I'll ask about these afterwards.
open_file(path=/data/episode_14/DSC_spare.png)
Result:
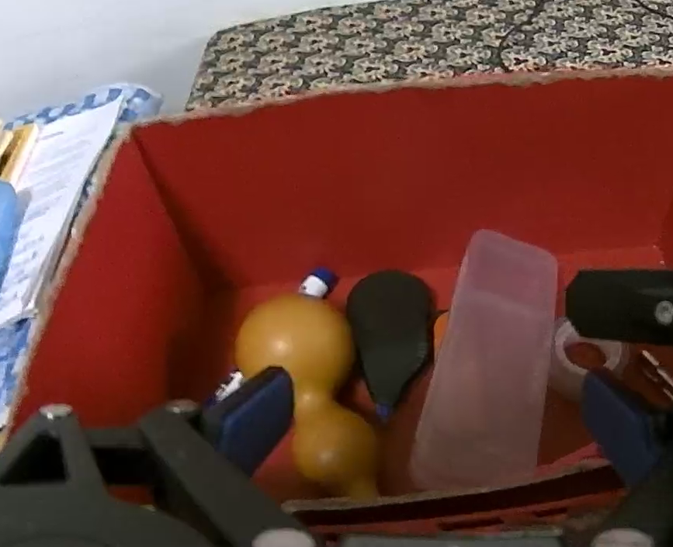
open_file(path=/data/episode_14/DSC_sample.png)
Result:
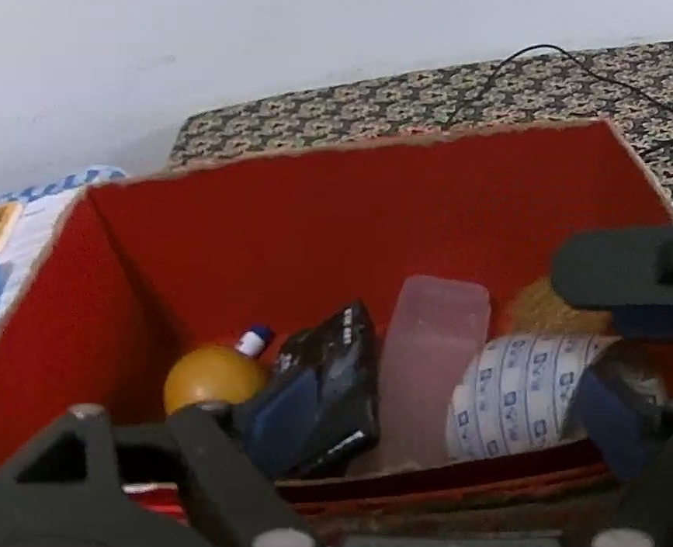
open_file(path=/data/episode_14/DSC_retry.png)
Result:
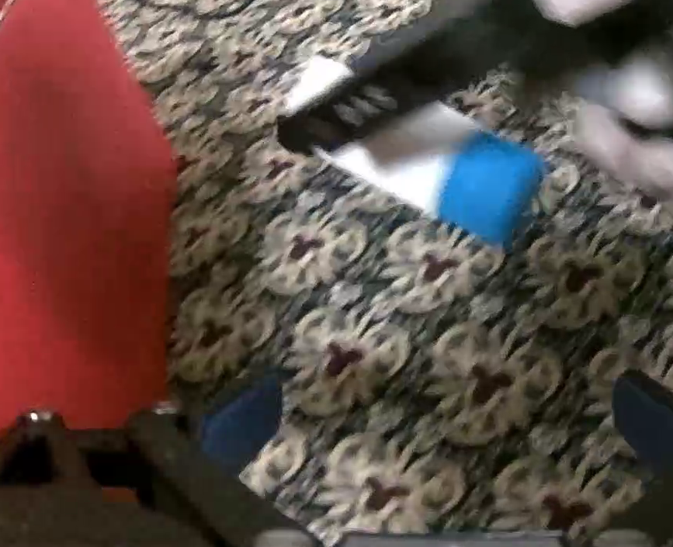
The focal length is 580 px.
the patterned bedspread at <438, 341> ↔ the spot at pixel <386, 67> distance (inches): 4
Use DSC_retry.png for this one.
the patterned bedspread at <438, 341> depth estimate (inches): 7
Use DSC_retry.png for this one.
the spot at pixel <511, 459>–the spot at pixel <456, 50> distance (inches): 5
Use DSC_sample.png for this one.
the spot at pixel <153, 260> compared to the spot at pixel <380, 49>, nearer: spot at pixel <153, 260>
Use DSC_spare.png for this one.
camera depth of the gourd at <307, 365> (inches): 10
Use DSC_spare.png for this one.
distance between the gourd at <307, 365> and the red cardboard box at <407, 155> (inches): 4
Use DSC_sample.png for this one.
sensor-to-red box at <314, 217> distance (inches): 12
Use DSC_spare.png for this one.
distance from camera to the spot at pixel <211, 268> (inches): 13
